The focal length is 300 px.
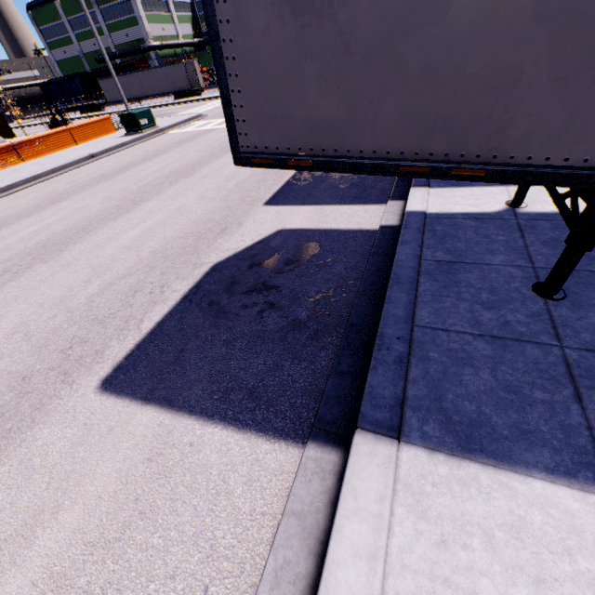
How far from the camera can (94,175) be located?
12211mm

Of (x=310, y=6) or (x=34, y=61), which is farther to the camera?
(x=34, y=61)

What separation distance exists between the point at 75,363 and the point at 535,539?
188 inches

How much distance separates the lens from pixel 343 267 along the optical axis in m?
4.57

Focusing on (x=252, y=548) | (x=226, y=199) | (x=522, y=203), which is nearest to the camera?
(x=252, y=548)

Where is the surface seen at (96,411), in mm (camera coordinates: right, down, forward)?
(-2170, 1228, 3207)

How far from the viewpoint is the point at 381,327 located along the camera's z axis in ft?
10.3

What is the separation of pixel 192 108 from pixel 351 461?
33.9 meters

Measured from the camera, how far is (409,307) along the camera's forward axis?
10.8 ft

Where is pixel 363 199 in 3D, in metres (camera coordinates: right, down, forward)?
(1.41, -2.11, 6.39)

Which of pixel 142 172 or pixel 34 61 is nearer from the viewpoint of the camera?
pixel 142 172

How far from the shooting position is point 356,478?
209cm

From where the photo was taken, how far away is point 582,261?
11.4 ft

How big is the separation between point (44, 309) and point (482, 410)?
20.5 ft

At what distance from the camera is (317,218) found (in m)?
6.03

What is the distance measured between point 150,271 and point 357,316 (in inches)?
153

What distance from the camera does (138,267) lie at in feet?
18.3

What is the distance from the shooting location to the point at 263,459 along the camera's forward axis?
2.56m

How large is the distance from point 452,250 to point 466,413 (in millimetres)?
2417

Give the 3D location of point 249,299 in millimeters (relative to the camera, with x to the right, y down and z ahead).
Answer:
(-692, 34, 4301)

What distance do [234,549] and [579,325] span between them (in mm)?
3529

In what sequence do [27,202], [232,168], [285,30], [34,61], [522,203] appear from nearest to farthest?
[285,30] → [522,203] → [232,168] → [27,202] → [34,61]

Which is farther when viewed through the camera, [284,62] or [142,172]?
[142,172]
